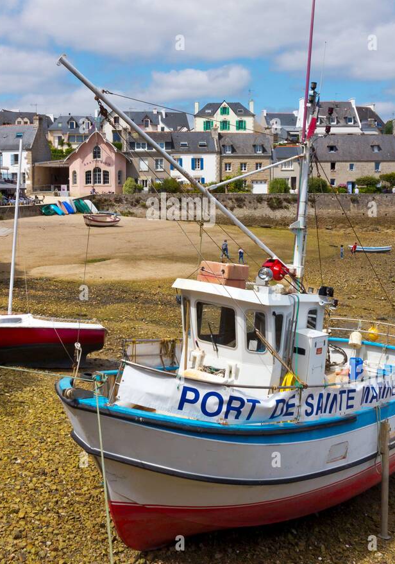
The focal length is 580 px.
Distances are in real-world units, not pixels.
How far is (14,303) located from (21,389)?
36.1 feet

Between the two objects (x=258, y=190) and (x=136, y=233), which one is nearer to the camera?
(x=136, y=233)

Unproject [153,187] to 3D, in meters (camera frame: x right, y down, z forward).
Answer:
(-5.40, -11.61, 70.53)

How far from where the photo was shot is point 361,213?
2657 inches

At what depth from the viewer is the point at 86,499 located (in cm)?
1050

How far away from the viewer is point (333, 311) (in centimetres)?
2675

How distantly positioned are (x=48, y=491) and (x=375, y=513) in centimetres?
613

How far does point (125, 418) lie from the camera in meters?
8.70

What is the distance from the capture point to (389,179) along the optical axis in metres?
75.4

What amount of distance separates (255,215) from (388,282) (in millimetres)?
33607

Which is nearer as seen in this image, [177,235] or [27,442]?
[27,442]

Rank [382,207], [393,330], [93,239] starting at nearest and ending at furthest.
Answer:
[393,330] → [93,239] → [382,207]

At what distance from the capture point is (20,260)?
36688 mm

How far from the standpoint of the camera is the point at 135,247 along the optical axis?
43.9 m

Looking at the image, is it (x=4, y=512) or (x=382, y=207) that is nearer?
(x=4, y=512)

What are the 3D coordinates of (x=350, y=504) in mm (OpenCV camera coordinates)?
(2979, 4310, 11757)

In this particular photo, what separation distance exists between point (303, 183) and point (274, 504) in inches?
224

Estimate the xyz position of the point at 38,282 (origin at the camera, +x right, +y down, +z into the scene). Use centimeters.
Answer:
(-845, 2, 3060)

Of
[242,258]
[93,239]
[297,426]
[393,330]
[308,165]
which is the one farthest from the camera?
[93,239]

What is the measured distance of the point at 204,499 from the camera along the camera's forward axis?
369 inches

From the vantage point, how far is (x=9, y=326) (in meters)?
17.3

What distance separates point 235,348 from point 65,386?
9.86ft

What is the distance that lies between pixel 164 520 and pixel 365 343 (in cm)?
712
